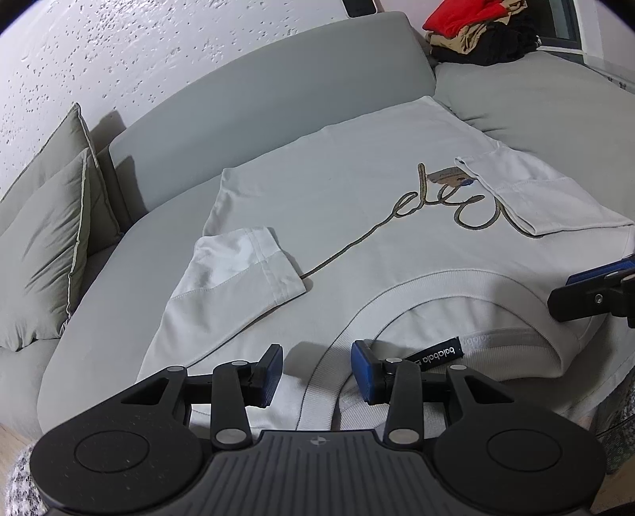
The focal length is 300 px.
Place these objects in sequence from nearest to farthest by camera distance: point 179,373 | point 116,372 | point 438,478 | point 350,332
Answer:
point 438,478 → point 179,373 → point 350,332 → point 116,372

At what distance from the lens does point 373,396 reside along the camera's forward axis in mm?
99

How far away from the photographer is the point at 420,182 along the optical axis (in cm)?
27.0

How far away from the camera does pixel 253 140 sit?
0.581m

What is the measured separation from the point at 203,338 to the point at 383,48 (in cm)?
63.8

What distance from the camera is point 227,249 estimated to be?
0.300 meters

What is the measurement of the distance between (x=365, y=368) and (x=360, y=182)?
0.849ft

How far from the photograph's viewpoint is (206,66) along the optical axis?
1.925 ft

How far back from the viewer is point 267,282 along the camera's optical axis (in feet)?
0.744

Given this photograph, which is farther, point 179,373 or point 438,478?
point 179,373

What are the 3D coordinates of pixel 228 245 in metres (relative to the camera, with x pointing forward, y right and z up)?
(0.303, -0.101, 0.035)

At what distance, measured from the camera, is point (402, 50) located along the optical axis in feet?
1.544

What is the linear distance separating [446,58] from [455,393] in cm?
69.8

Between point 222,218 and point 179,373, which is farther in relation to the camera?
point 222,218

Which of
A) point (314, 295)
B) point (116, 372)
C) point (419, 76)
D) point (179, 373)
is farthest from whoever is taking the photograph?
point (419, 76)

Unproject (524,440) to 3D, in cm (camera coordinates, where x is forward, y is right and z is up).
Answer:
(4.9, 4.8, -3.8)

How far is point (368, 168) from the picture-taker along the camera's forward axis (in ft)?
1.136

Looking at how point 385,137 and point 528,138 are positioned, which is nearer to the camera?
point 528,138

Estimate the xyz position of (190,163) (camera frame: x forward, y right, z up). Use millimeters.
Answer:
(613, -314, 275)

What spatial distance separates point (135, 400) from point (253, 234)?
25.0 centimetres

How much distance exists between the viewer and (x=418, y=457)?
0.052 meters

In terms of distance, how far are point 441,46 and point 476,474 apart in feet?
2.381

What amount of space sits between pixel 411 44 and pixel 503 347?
64.7 centimetres
